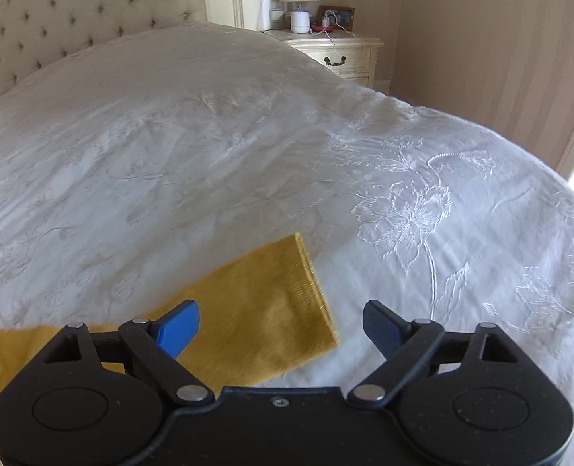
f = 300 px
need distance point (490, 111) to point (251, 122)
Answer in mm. That's roughly 1026 mm.
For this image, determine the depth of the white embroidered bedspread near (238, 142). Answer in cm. Depth: 43.7 cm.
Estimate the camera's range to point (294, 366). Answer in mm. Maybe 165 mm.
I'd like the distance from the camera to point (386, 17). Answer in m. The camera is 1.315 m from point (386, 17).
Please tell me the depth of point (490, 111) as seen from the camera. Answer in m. 0.923 m, roughly.
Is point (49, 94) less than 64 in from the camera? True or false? true
